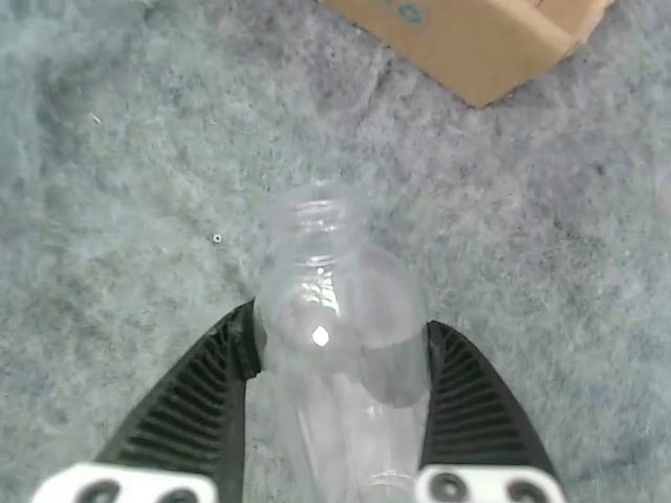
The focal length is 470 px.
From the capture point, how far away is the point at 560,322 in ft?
0.60

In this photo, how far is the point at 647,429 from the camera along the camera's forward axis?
18.6cm

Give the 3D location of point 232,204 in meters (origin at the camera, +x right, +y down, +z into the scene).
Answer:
(-0.039, -0.016, 0.163)

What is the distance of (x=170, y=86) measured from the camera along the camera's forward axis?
0.16 metres

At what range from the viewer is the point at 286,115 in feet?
0.54

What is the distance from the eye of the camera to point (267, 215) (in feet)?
0.54

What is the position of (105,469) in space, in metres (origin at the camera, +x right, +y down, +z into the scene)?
(-0.038, 0.035, 0.075)

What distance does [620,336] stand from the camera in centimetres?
18.6

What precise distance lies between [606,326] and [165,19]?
0.645 feet

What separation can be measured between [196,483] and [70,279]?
0.358ft

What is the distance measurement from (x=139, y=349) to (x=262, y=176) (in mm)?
71

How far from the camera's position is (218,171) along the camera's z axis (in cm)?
16.3

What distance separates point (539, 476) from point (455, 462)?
0.01 meters

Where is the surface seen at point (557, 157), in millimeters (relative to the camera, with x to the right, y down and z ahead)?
(81, -36, 181)

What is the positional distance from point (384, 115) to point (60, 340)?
13.3 cm

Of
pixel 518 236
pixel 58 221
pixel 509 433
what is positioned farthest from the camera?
pixel 518 236

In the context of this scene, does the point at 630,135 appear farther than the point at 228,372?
Yes

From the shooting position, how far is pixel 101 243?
0.515 feet

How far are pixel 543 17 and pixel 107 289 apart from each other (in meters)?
0.15

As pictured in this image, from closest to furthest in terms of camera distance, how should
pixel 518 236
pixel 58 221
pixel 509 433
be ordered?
1. pixel 509 433
2. pixel 58 221
3. pixel 518 236

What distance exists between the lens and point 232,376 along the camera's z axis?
4.24 inches

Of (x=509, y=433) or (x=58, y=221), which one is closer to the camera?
(x=509, y=433)

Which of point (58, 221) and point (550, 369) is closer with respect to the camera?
point (58, 221)
